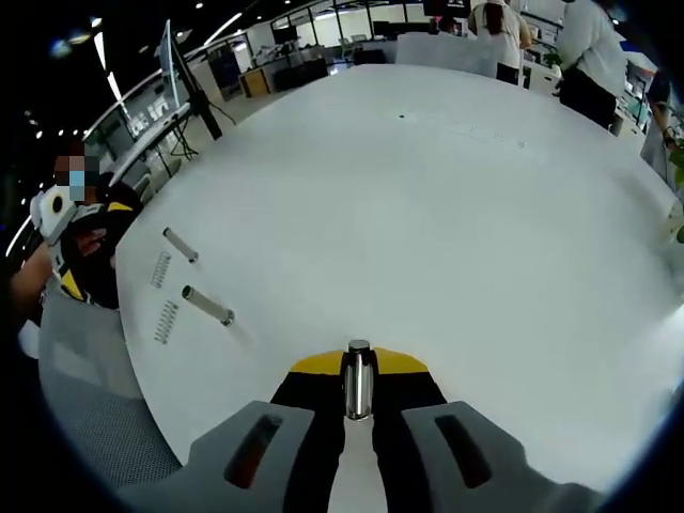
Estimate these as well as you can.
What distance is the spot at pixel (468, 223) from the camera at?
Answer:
20 centimetres.
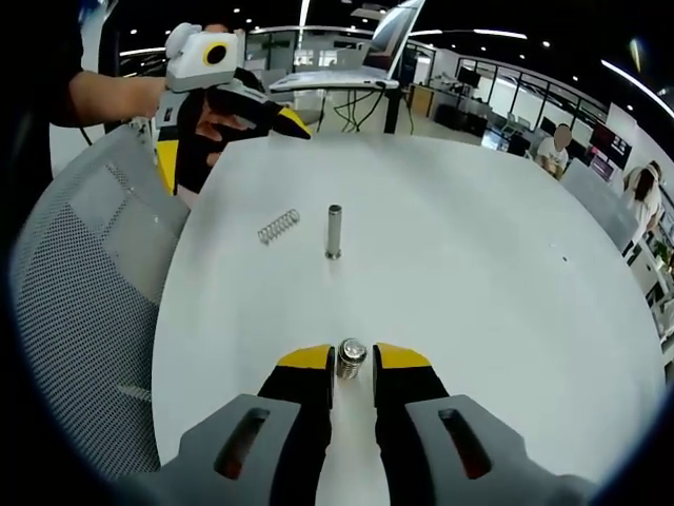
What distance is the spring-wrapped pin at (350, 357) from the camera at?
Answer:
12 centimetres.
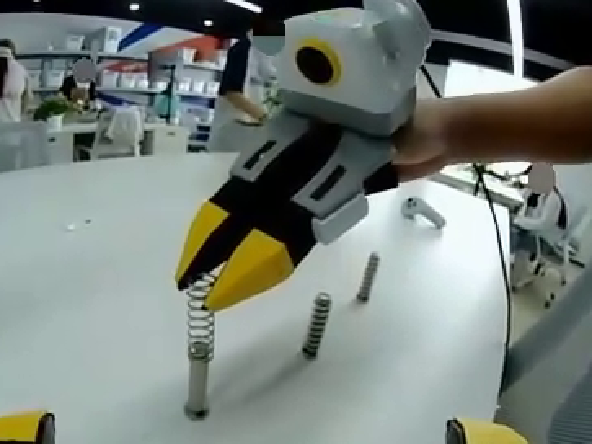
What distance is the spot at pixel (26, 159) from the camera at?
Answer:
84 centimetres.
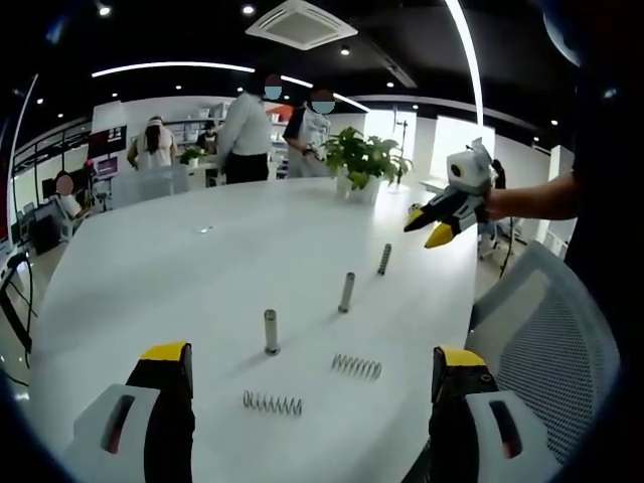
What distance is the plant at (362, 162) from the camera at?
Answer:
80 centimetres.
